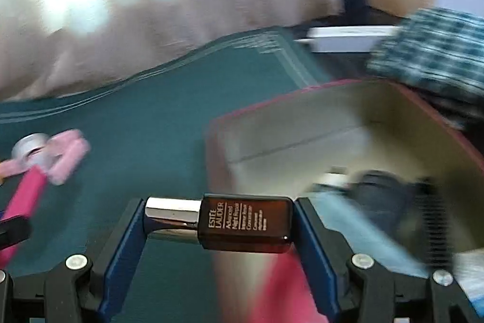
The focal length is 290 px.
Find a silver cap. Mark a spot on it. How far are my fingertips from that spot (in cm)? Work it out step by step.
Where the fingertips would meet: pixel (221, 209), depth ≈ 12.9 cm
Silver cap: pixel (173, 218), depth ≈ 10.8 cm
Ahead = object depth - fingertip depth = 10.8 - 12.9 = -2.1 cm
Right of the fingertips ≈ -1.9 cm
Down from the fingertips ≈ -0.2 cm
Total distance = sqrt(ahead^2 + right^2 + down^2) = sqrt((-2.1)^2 + (-1.9)^2 + (-0.2)^2) = 2.8 cm
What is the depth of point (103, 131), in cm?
43.5
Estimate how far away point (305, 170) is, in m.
0.259
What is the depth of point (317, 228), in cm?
9.4
